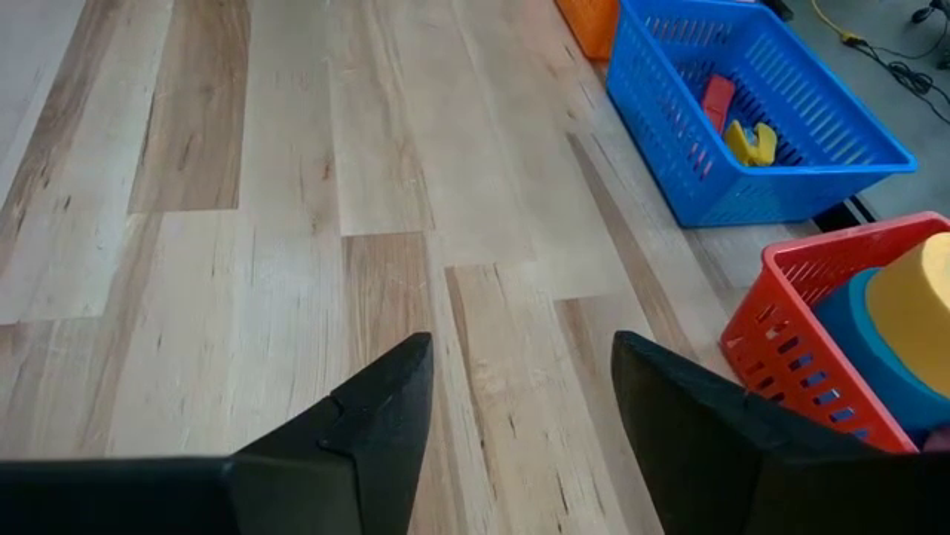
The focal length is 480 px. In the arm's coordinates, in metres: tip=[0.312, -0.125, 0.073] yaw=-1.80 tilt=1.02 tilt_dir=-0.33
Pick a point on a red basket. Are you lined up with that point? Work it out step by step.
Red basket: pixel (787, 358)
Going straight down, the gripper lands at: (474, 457)
Offset right in the picture ≈ 0.115 m
Offset up in the picture ≈ 0.033 m
Picture right, in the arm's axes = (cos(yaw), sin(yaw)) = (cos(-1.80), sin(-1.80)) = (-0.227, -0.974)
Picture up, in the arm's axes = (-sin(yaw), cos(yaw)) = (0.974, -0.227)
Move = offset right × picture right + offset up × picture up = 0.115 × (-0.227, -0.974) + 0.033 × (0.974, -0.227) = (0.006, -0.120) m
Target = tip + move = (0.312, -0.125) + (0.006, -0.120) = (0.318, -0.245) m
Distance to move = √(0.006² + (-0.120)²) = 0.120 m
Lined up (within 0.02 m)? 0.120 ≥ 0.02, so no
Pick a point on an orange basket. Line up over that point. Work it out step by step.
Orange basket: pixel (588, 30)
Going straight down, the gripper lands at: (474, 457)
Offset right in the picture ≈ 0.069 m
Offset up in the picture ≈ 0.281 m
Picture right, in the arm's axes = (cos(yaw), sin(yaw)) = (cos(-1.80), sin(-1.80)) = (-0.227, -0.974)
Picture up, in the arm's axes = (-sin(yaw), cos(yaw)) = (0.974, -0.227)
Move = offset right × picture right + offset up × picture up = 0.069 × (-0.227, -0.974) + 0.281 × (0.974, -0.227) = (0.258, -0.131) m
Target = tip + move = (0.312, -0.125) + (0.258, -0.131) = (0.570, -0.256) m
Distance to move = √(0.258² + (-0.131)²) = 0.289 m
Lined up before moving (within 0.02 m)? 0.289 ≥ 0.02, so no
